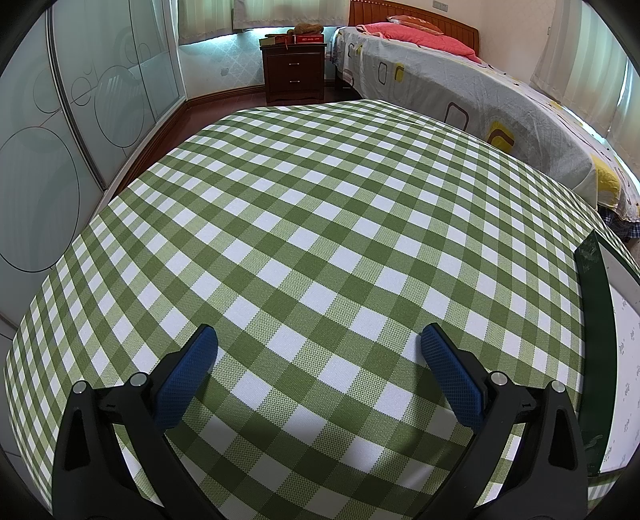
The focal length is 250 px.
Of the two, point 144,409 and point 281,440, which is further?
point 281,440

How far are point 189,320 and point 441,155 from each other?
259 millimetres

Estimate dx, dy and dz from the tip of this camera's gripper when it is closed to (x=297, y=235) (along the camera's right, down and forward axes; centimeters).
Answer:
(-1.4, -4.8, 1.9)

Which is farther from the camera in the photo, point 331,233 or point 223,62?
point 223,62

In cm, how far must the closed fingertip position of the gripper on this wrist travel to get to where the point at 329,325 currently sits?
1.5

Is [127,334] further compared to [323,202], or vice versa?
[323,202]

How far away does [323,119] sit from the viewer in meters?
0.257

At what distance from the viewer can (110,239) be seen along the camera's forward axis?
0.488 ft

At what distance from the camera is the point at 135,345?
4.06 inches

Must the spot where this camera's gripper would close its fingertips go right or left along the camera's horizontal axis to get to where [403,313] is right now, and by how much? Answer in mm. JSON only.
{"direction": "right", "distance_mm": 43}

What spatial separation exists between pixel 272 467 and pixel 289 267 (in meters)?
0.104

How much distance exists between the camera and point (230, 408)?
3.57 inches

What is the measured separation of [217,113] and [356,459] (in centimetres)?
202.1

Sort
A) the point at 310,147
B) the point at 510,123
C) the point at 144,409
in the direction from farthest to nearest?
the point at 510,123
the point at 310,147
the point at 144,409

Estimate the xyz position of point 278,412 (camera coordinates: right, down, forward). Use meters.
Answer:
(-0.018, 0.067, 0.091)

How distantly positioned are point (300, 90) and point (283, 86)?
0.132m

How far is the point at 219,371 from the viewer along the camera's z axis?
0.331 ft

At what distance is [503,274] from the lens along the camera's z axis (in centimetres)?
13.3

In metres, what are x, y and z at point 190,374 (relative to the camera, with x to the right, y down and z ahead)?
(-0.050, 0.045, 0.077)

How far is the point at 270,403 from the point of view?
0.094 metres

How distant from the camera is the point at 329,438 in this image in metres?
0.085

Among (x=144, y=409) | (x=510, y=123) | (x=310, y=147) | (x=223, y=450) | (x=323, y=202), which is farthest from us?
(x=510, y=123)

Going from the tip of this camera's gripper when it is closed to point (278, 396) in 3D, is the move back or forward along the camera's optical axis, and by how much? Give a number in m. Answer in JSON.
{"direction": "back", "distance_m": 0.035}

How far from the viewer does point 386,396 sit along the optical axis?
0.095 meters

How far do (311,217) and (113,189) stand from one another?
1298 mm

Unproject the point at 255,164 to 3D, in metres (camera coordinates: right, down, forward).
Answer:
(-0.056, -0.081, 0.197)

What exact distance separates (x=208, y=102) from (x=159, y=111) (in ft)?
1.954
